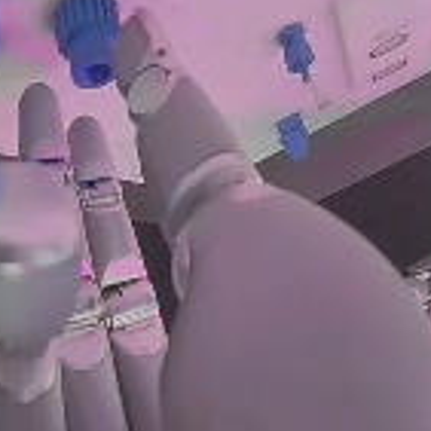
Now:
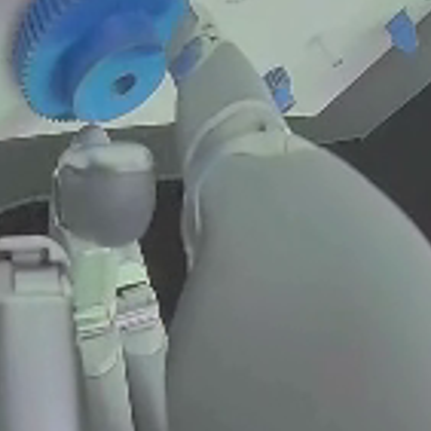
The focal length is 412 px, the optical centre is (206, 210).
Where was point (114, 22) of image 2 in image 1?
out of view
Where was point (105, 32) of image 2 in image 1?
out of view
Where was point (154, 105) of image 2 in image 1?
out of view
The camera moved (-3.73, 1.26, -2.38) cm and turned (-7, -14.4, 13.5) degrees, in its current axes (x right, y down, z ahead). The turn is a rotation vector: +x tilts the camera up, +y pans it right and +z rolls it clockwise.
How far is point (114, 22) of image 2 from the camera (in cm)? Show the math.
Same point in image 1: out of view, so can't triangulate
Estimated depth: about 11.1 cm
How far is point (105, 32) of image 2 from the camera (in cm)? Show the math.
Same point in image 1: out of view, so can't triangulate
Estimated depth: about 11.1 cm
